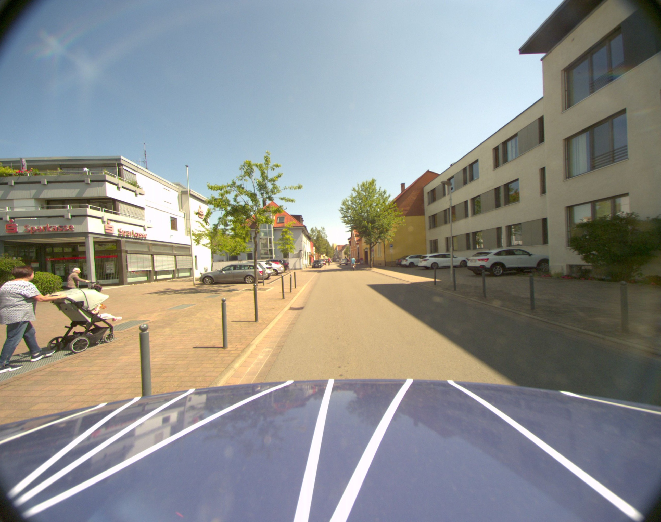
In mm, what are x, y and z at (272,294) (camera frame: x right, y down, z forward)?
(-2990, 1560, 11685)

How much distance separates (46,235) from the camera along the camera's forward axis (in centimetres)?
1366

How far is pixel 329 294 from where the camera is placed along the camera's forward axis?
11157 mm

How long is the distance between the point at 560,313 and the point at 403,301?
411cm

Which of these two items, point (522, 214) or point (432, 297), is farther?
point (522, 214)

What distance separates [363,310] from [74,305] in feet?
21.2

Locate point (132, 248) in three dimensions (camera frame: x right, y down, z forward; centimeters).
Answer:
(-1479, -115, 1720)

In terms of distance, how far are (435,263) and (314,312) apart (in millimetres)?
17245

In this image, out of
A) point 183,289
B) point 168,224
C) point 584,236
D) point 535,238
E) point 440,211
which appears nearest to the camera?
point 584,236

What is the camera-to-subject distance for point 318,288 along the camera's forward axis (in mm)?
13467

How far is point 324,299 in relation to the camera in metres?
9.98

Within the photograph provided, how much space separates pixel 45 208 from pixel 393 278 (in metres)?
24.7

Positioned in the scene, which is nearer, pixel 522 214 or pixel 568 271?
pixel 568 271

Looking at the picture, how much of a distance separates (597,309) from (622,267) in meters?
4.23

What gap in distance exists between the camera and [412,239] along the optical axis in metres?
32.9

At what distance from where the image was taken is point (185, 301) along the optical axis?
10291 millimetres

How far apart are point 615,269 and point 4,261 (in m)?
24.3

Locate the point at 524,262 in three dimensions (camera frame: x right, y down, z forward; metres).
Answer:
(10.78, -0.04, 12.98)

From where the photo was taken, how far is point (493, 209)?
64.4 feet

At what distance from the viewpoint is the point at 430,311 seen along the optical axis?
22.8 ft

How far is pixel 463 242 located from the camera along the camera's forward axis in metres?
24.1

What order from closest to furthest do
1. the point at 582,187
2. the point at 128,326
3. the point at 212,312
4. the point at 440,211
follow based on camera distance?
the point at 128,326 < the point at 212,312 < the point at 582,187 < the point at 440,211

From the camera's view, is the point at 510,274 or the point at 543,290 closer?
the point at 543,290
